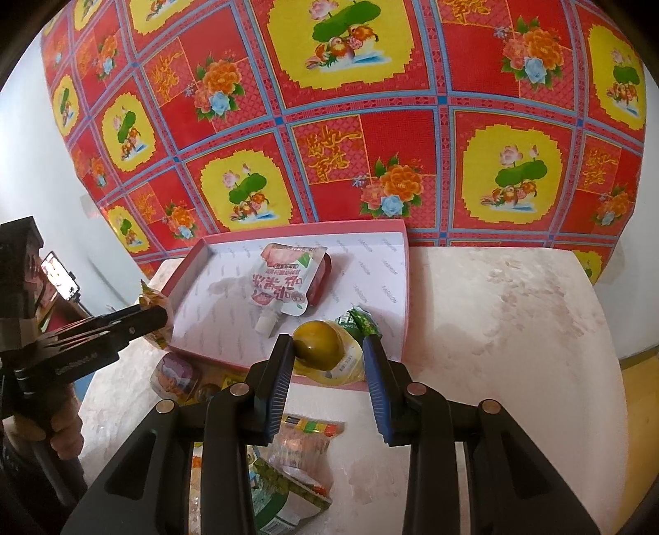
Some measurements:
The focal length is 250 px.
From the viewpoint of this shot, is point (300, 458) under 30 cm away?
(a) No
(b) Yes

b

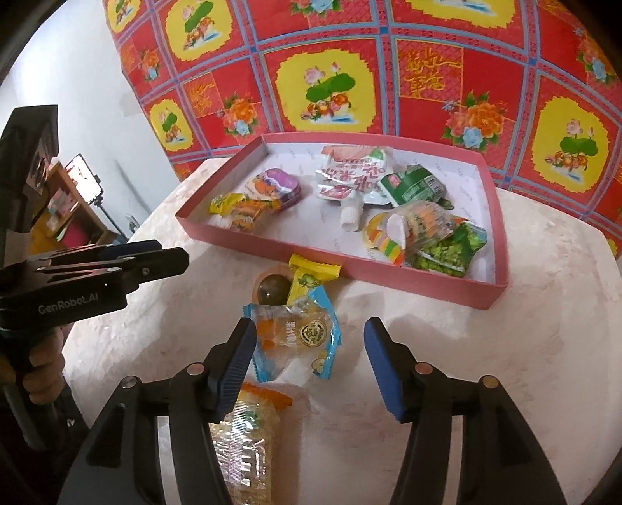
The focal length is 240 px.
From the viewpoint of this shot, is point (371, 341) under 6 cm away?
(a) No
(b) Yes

a

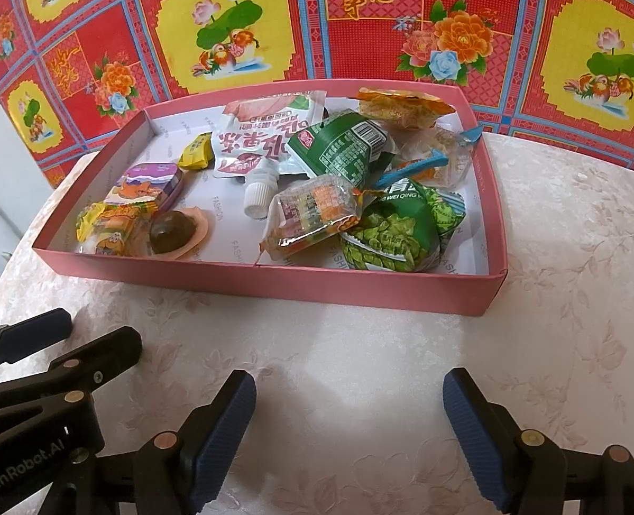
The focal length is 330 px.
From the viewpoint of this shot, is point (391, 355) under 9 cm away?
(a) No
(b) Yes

a

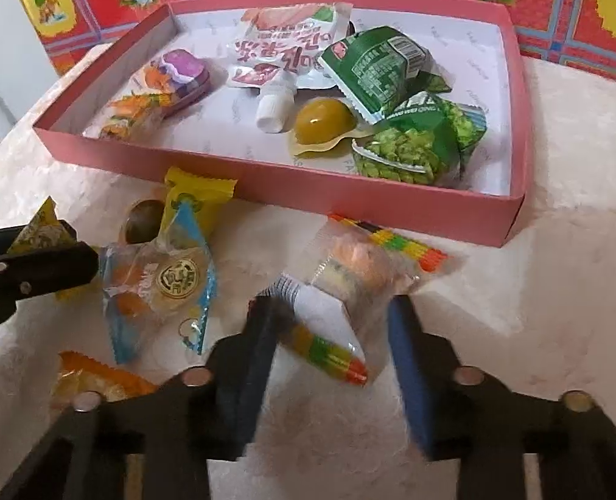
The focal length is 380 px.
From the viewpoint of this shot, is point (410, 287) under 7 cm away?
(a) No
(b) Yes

a

